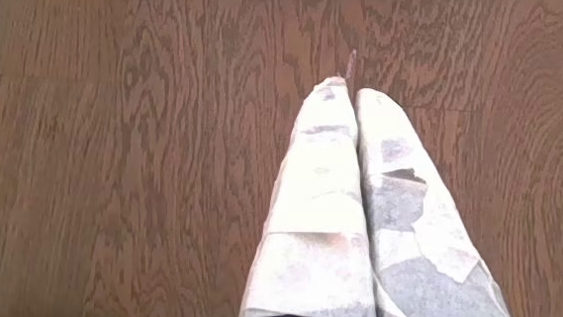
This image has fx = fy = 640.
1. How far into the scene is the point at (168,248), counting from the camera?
Around 25.9 in
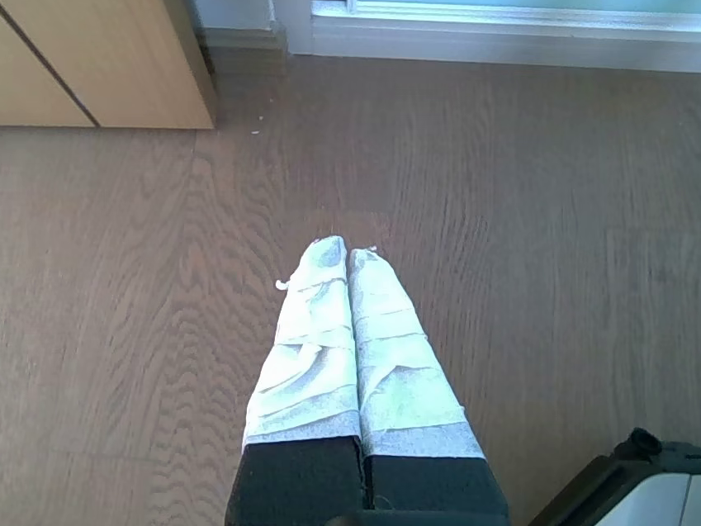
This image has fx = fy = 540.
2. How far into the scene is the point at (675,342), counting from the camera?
Around 26.8 in
